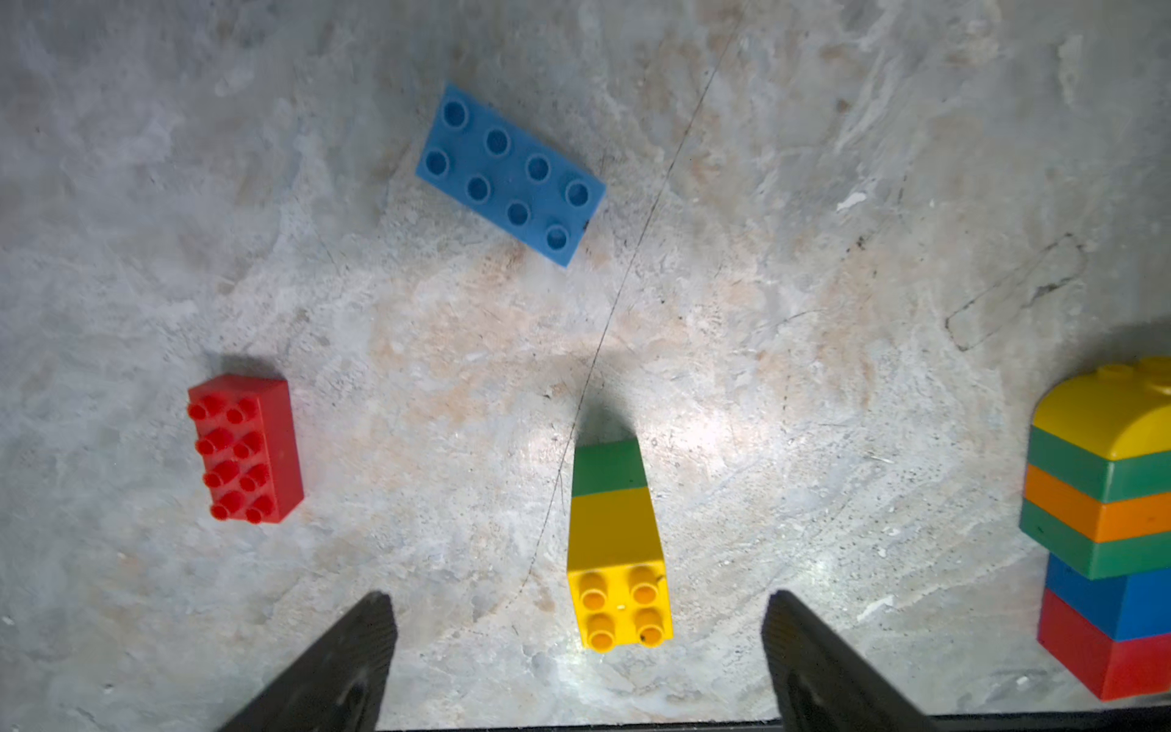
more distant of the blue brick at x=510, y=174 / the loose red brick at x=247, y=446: the loose red brick
